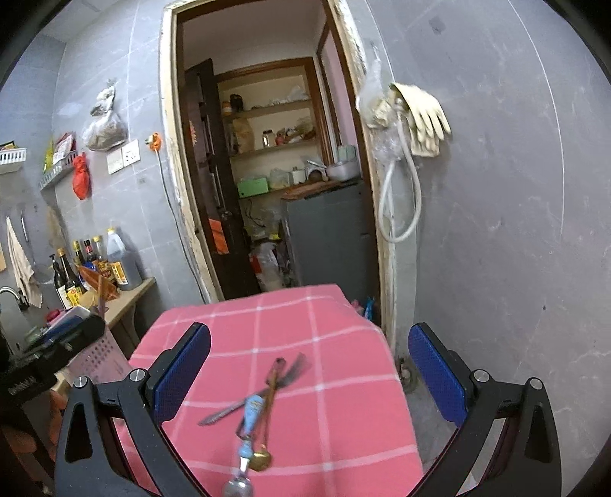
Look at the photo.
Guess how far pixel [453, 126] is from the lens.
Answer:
about 18.1 inches
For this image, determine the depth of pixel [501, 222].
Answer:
about 15.7 inches
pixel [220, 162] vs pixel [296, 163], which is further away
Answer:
pixel [296, 163]
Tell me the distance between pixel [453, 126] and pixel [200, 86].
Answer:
about 64.8 inches
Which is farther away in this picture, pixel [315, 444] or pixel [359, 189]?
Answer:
pixel [359, 189]
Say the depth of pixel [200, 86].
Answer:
about 48.6 inches
